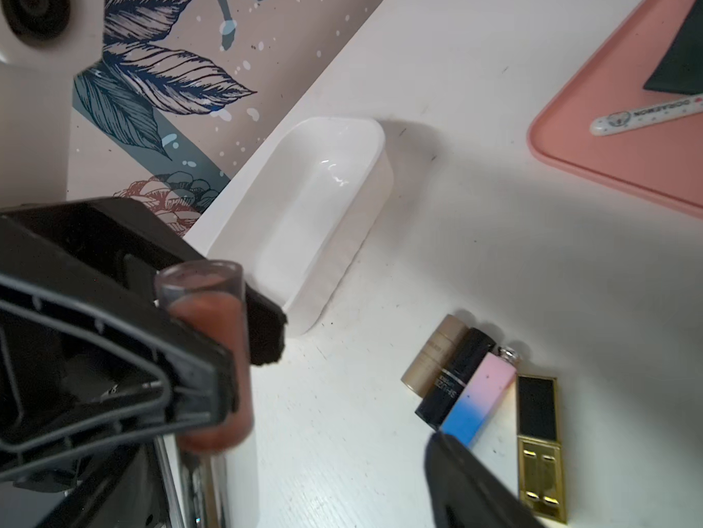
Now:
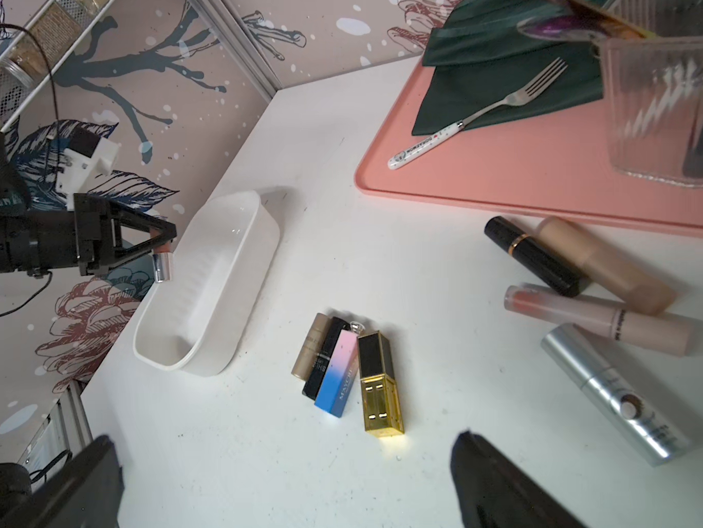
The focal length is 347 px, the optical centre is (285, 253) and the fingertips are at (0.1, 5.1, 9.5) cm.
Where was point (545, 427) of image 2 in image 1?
out of view
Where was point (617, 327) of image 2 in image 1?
out of view
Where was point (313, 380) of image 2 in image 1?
[434, 402]
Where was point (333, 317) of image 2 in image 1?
[472, 328]
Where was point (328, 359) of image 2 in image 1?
[461, 384]
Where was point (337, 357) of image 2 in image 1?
[478, 389]
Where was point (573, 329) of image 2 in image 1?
out of view
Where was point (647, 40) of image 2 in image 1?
out of view
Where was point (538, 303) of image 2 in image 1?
out of view
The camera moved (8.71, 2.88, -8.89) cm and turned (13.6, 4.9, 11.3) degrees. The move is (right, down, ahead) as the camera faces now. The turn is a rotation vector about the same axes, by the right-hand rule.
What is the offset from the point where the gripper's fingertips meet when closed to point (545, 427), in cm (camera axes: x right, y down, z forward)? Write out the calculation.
Match in image 1: out of view, so can't triangulate
Depth by eye ≈ 22.3 cm
Right of the camera ≈ 16.7 cm
Down from the camera ≈ 10.5 cm
From the fingertips = (right, down, depth) - fingertips = (16.7, 10.5, 22.3) - (0.1, 5.1, 9.5) = (16.6, 5.4, 12.8) cm
Between the fingers? no
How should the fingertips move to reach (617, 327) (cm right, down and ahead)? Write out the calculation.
Match in image 1: out of view, so can't triangulate
Depth by eye ≈ 21.2 cm
Right of the camera ≈ 20.3 cm
Down from the camera ≈ 4.2 cm
From the fingertips = (right, down, depth) - fingertips = (20.3, 4.2, 21.2) - (0.1, 5.1, 9.5) = (20.2, -0.9, 11.7) cm
Between the fingers? no
